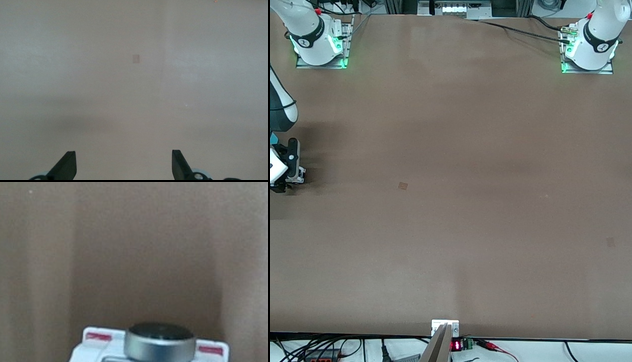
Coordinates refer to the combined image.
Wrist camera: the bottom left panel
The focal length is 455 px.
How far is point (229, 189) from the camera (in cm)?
15.5
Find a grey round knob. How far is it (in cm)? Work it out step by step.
Pixel: (159, 343)
Opposite edges: (124, 345), (195, 345)
Apparent span = 195 - 124 = 71 px
True span: about 2.0 cm
Depth = focal length * true span / apparent span = 455 * 2.0 / 71 = 12.8 cm
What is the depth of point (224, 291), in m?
0.16
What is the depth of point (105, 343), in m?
0.14
